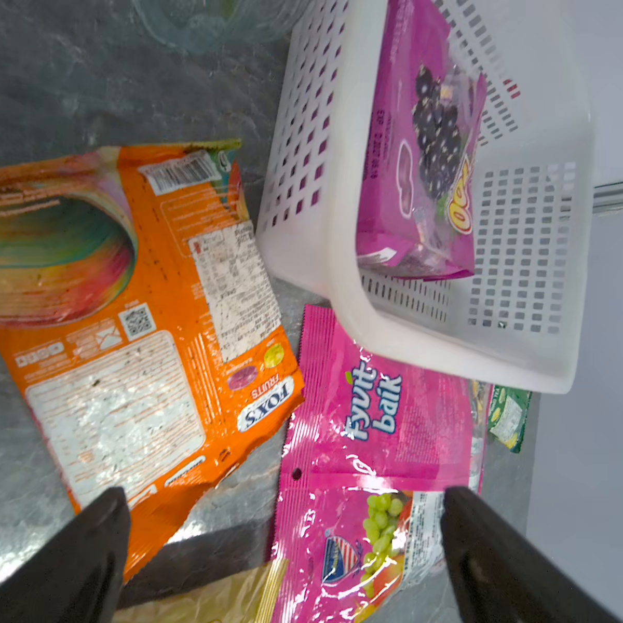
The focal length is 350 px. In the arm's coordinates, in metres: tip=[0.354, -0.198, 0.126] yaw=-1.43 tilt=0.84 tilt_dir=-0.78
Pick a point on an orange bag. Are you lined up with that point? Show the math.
Orange bag: pixel (123, 324)
Spot straight below the gripper: (159, 427)
Error right in the image ≈ -0.016 m
Error up in the image ≈ 0.044 m
Image right, in the arm's axes = (cos(yaw), sin(yaw)) = (cos(-1.43), sin(-1.43)) = (0.140, -0.990)
Image up, in the arm's axes = (-sin(yaw), cos(yaw)) = (0.990, 0.140)
Move = error right × image right + error up × image up = -0.016 × (0.140, -0.990) + 0.044 × (0.990, 0.140) = (0.041, 0.022) m
Target = tip + move = (0.354, -0.198) + (0.041, 0.022) = (0.395, -0.176) m
Distance to move = √(0.041² + 0.022²) = 0.047 m
Lined up (within 0.02 m)? 0.047 ≥ 0.02, so no
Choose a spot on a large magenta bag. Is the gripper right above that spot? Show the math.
Large magenta bag: pixel (373, 421)
Spot straight below the gripper: (159, 427)
Error right in the image ≈ 0.163 m
Error up in the image ≈ -0.031 m
Image right, in the arm's axes = (cos(yaw), sin(yaw)) = (cos(-1.43), sin(-1.43)) = (0.140, -0.990)
Image up, in the arm's axes = (-sin(yaw), cos(yaw)) = (0.990, 0.140)
Move = error right × image right + error up × image up = 0.163 × (0.140, -0.990) + (-0.031) × (0.990, 0.140) = (-0.008, -0.166) m
Target = tip + move = (0.354, -0.198) + (-0.008, -0.166) = (0.346, -0.364) m
Distance to move = √((-0.008)² + (-0.166)²) = 0.166 m
Lined up (within 0.02 m)? 0.166 ≥ 0.02, so no
